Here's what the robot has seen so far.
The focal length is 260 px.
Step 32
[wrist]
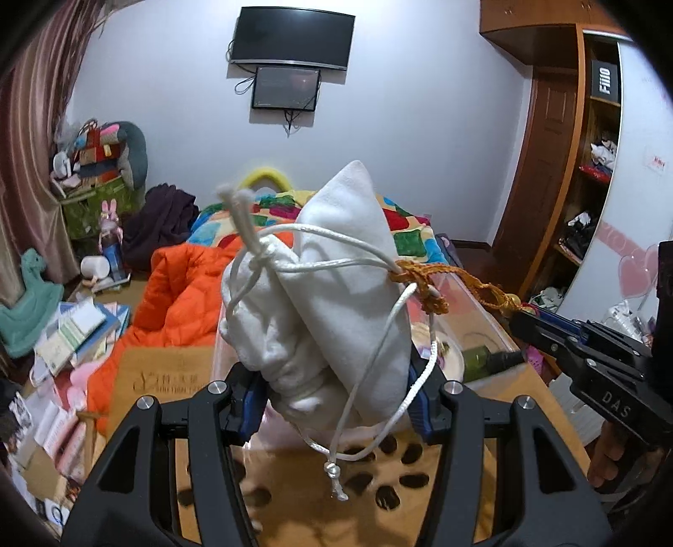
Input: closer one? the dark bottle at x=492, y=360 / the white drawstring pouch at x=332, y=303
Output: The white drawstring pouch
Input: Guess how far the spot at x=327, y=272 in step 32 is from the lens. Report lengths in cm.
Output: 7.4 centimeters
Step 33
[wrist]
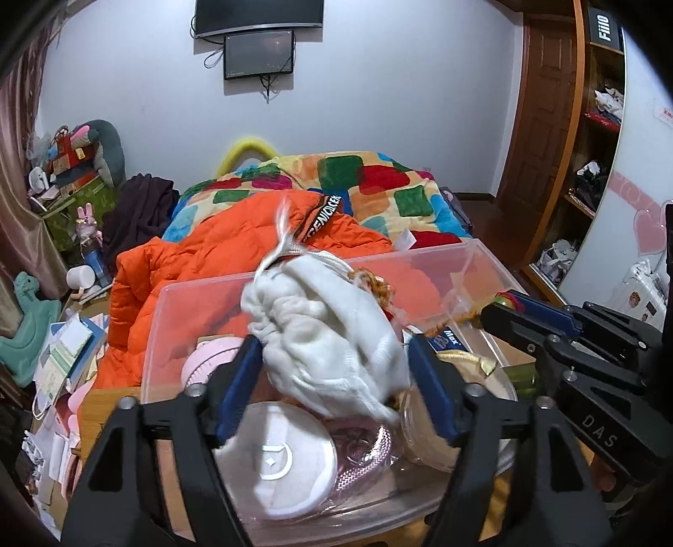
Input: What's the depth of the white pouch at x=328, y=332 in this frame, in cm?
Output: 10.4 centimeters
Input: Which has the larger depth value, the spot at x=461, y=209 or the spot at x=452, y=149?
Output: The spot at x=452, y=149
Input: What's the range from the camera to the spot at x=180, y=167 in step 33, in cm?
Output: 133.1 centimeters
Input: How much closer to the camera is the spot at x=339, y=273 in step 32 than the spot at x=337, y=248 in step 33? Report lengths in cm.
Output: 26.5 centimeters
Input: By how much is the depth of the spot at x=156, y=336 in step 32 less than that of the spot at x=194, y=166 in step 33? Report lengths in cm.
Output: 99.9 centimeters
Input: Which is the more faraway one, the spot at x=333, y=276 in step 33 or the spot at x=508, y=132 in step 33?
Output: The spot at x=508, y=132 in step 33
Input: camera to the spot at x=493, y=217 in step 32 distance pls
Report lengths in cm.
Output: 221.1 centimeters
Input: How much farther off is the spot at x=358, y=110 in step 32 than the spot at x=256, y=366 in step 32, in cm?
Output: 140.3 centimeters
